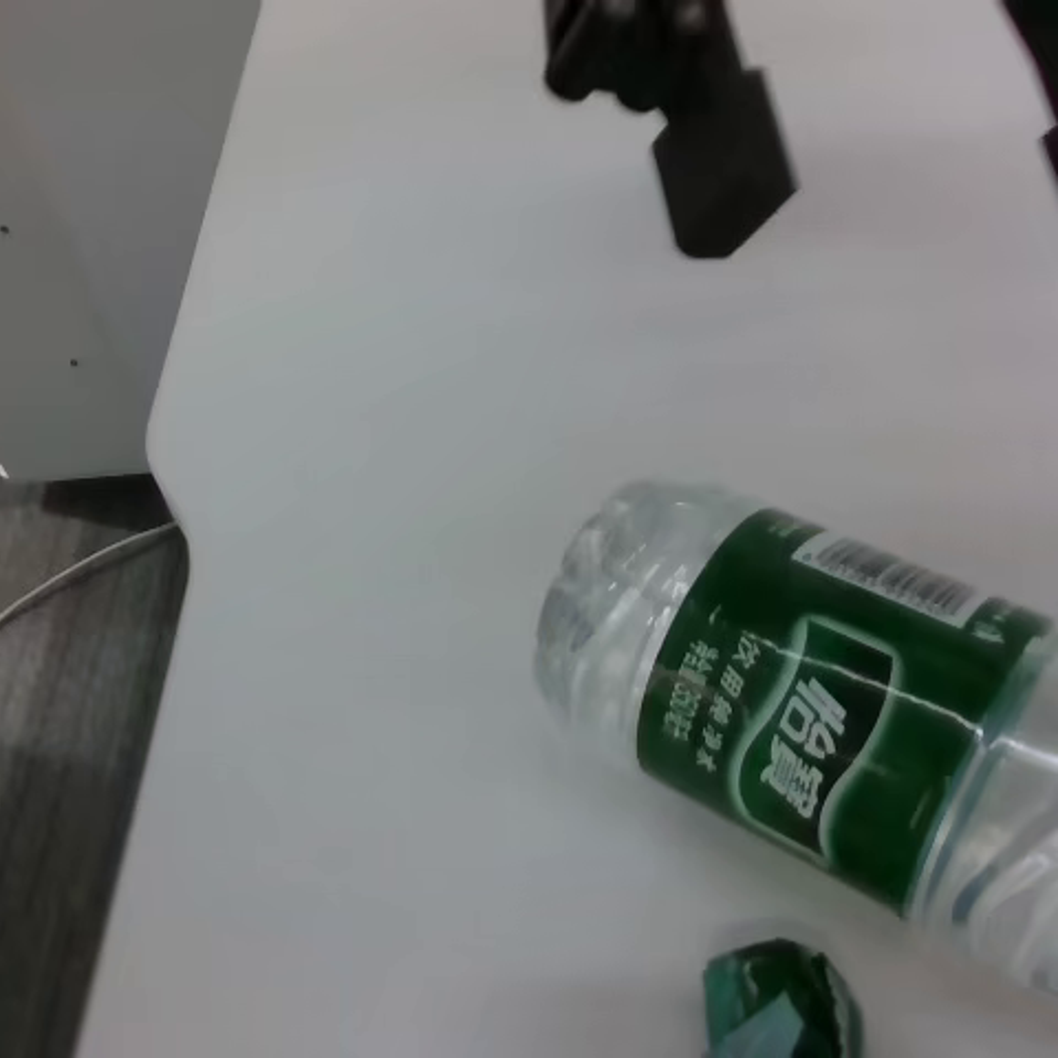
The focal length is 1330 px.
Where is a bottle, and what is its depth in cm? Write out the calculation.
Location: (854, 704)
Endpoints: (773, 839), (926, 569)
Span in the image = sqrt((926 - 773)**2 + (839 - 569)**2) = 310 px
True span ~ 5.5 cm
Depth = focal length * true span / span in the image = 1330 * 5.5 / 310 = 23.6 cm
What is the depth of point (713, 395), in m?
0.361
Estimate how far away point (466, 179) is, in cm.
45.3
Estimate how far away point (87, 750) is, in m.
1.094
